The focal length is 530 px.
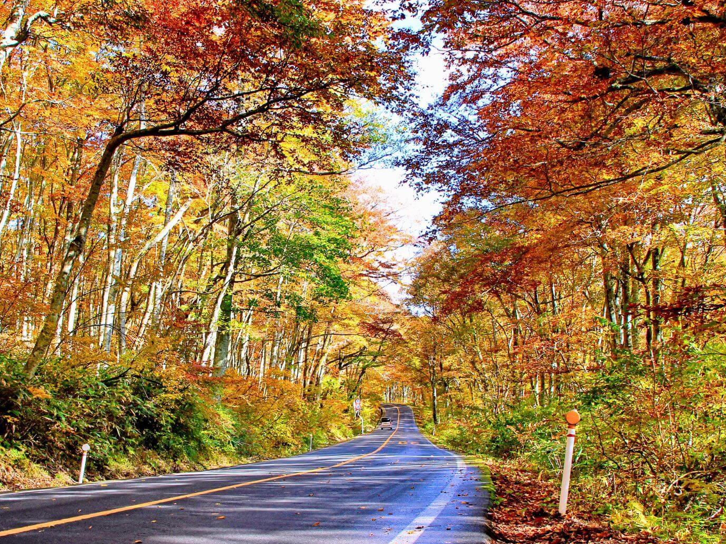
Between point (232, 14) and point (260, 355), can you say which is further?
point (260, 355)

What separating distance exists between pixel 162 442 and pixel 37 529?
26.7ft

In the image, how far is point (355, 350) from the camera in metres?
41.6

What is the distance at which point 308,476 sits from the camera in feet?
31.7

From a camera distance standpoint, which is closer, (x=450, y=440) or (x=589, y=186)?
(x=589, y=186)

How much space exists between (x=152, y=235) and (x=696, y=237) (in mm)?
14329

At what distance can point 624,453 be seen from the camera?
757cm

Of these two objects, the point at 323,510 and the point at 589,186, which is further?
the point at 589,186

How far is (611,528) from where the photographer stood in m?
5.57

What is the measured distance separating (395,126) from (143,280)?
7554mm

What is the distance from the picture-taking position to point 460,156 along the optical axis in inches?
353

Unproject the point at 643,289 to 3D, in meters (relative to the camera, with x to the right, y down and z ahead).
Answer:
(9.33, 0.58, 19.08)

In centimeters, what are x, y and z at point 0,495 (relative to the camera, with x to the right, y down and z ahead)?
(-404, 250, 556)

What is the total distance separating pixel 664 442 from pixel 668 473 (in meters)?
0.38

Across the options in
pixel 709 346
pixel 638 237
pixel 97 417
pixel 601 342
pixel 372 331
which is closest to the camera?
pixel 709 346

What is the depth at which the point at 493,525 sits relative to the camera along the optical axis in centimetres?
529

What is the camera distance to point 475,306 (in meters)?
14.7

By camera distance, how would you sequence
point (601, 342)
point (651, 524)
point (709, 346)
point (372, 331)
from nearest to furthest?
point (651, 524) → point (709, 346) → point (601, 342) → point (372, 331)

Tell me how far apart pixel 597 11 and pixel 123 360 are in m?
10.5

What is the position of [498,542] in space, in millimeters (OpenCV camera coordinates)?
(1107, 2245, 4576)

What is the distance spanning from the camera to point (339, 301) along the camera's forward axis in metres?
21.8

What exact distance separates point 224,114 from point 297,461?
9.91 meters

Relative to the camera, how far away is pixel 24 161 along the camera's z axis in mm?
17226
